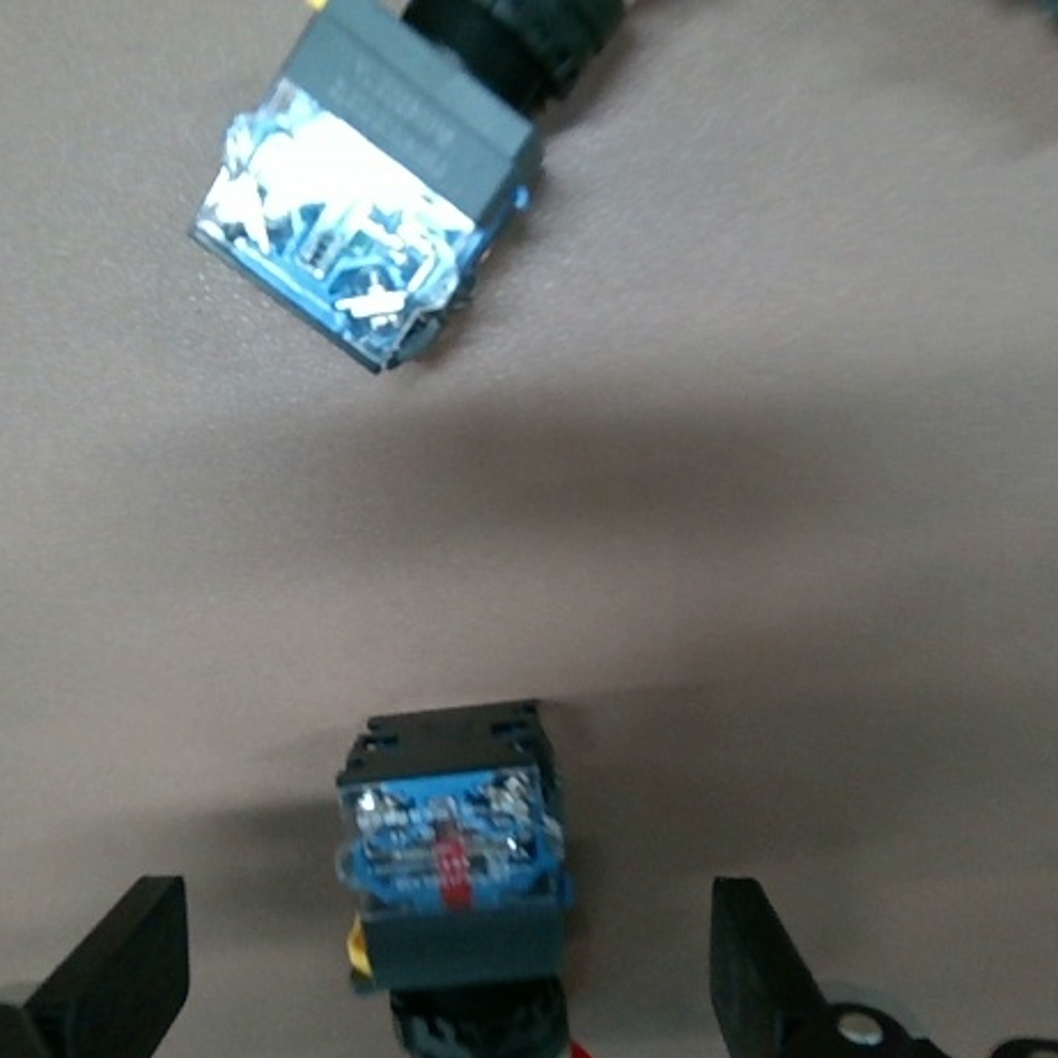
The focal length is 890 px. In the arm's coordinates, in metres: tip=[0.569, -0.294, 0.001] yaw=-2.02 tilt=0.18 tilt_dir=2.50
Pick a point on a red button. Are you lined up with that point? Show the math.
Red button: pixel (455, 884)
Spot straight below the gripper: (451, 897)
Error right in the picture ≈ 0.002 m
Error up in the picture ≈ 0.012 m
Picture right, in the arm's axes = (cos(yaw), sin(yaw)) = (cos(-2.02), sin(-2.02)) = (-0.434, -0.901)
Picture up, in the arm's axes = (-sin(yaw), cos(yaw)) = (0.901, -0.434)
Move = error right * picture right + error up * picture up = 0.002 * (-0.434, -0.901) + 0.012 * (0.901, -0.434) = (0.010, -0.007) m
Goal = tip + move = (0.569, -0.294) + (0.010, -0.007) = (0.579, -0.301) m
Length of the move = sqrt(0.010^2 + (-0.007)^2) = 0.012 m
Lined up (within 0.02 m)? 0.012 < 0.02, so yes
